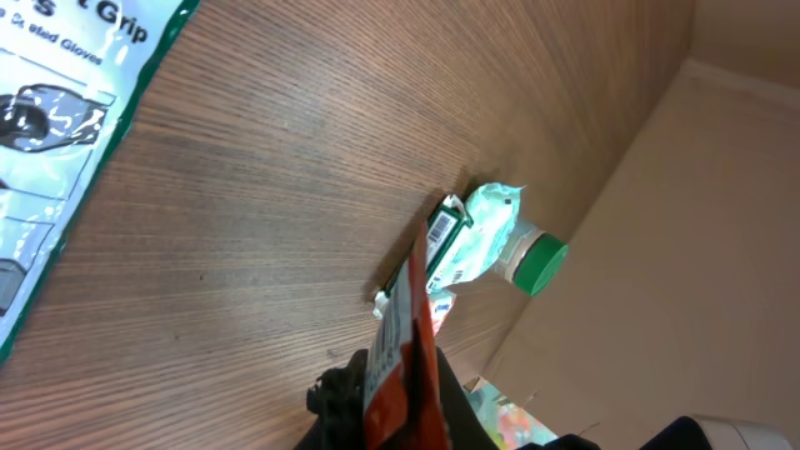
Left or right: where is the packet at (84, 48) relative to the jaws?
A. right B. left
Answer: B
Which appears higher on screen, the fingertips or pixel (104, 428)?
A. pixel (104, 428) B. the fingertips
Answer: B
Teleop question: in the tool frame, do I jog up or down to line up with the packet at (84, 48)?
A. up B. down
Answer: A
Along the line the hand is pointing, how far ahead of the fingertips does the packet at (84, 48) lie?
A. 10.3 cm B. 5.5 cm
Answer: B
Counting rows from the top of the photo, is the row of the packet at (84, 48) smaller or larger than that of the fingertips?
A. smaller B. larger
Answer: A
